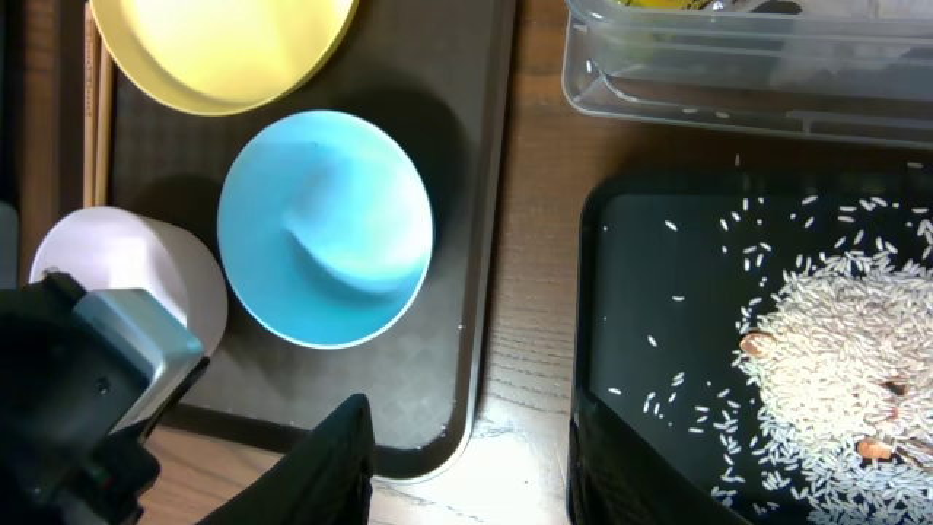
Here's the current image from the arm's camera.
Q1. How far does the rice-strewn black tray at (x=649, y=263) sit from the gripper fingertips?
A1. approx. 7 inches

Q2. How much more forward travel do the fingers need to be level with the light blue bowl at (x=325, y=225)?
A2. approx. 8 inches

Q3. Tell me the sideways offset of the light blue bowl at (x=325, y=225) relative to the end effector.
A3. left by 3 inches

